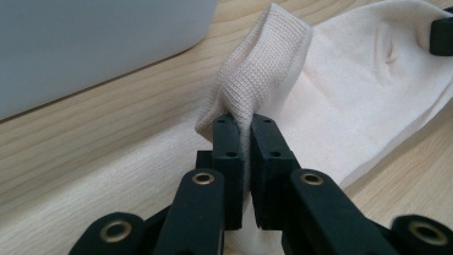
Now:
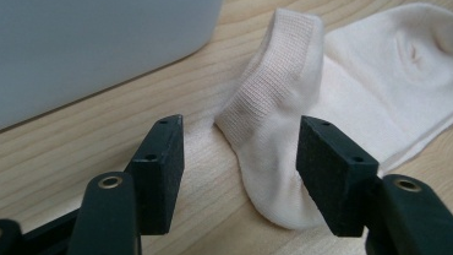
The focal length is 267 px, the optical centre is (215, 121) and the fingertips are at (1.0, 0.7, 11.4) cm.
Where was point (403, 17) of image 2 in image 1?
[386, 12]
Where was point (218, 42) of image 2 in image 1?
[213, 38]
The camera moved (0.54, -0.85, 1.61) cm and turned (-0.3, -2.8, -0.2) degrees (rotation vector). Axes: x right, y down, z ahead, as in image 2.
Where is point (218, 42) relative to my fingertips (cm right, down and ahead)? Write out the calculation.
In image 1: (213, 38)
Lens distortion: small
Without the rotation = (213, 38) rotated by (0.3, 2.8, 0.2) degrees = (226, 36)
Disparity in x = 226 − 218 = 8 px, too small to triangulate
Depth ≈ 16.7 cm
Right of the camera = (x − centre x) × depth / focal length = (218 − 215) × 16.7 / 267 = 0.2 cm
Down from the camera = (y − centre y) × depth / focal length = (42 − 121) × 16.7 / 267 = -4.9 cm
Offset = (right, down, depth) − fingertips = (0.2, -4.9, 16.7) − (1.0, 0.7, 11.4) = (-0.8, -5.6, 5.3) cm
If I closed now, would that point be between the fingertips? no
